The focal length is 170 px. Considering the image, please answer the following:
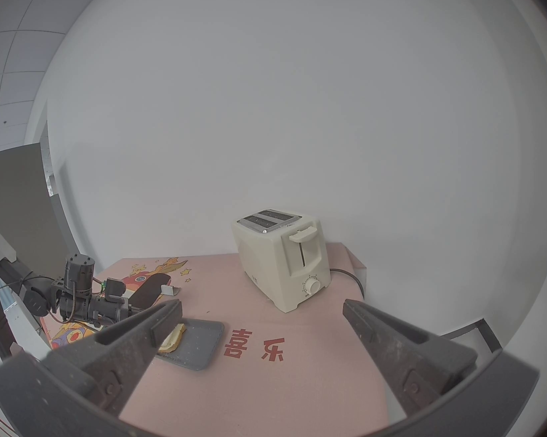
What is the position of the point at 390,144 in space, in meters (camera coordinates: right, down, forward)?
(0.323, -0.201, 0.402)

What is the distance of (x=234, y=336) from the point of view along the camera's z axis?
27.6 cm

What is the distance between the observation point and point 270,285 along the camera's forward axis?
0.31 m

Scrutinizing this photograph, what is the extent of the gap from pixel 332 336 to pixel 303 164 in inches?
16.18

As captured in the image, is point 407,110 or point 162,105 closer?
point 407,110

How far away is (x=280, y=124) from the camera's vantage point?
1.467 ft

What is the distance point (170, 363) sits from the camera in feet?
0.72

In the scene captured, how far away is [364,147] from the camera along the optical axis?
0.42 metres

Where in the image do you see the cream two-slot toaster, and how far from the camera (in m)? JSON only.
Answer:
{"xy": [279, 255], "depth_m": 0.281}

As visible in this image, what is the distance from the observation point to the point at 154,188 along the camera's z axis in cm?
59.0

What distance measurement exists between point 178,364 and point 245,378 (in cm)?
12.3

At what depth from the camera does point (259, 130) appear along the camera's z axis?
0.46 metres

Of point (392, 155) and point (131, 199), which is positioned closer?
point (392, 155)

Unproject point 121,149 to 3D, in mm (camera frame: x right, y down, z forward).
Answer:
(-661, -304, 561)

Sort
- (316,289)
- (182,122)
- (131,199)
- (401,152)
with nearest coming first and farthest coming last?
(316,289)
(401,152)
(182,122)
(131,199)

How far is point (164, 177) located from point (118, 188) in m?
0.33

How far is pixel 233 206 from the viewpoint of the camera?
0.55 m

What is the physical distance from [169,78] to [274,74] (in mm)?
377
